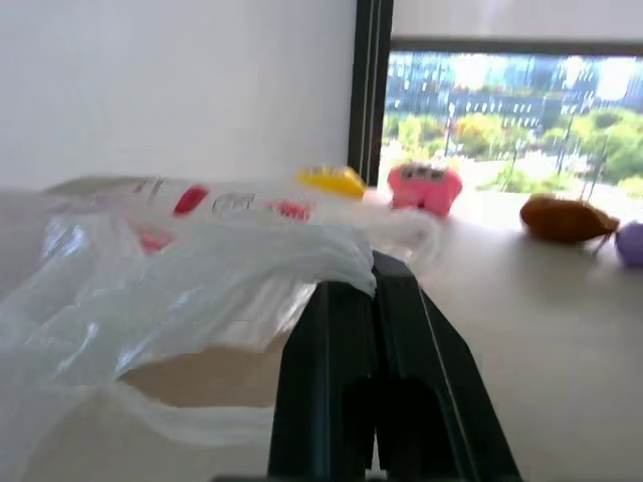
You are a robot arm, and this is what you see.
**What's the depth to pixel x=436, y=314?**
approx. 2.8 inches

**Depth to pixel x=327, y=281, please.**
approx. 3.1 inches

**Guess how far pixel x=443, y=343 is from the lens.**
approx. 2.6 inches

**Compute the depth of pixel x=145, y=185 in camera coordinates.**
approx. 11.7 inches

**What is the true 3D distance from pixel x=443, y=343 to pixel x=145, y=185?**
approx. 11.2 inches

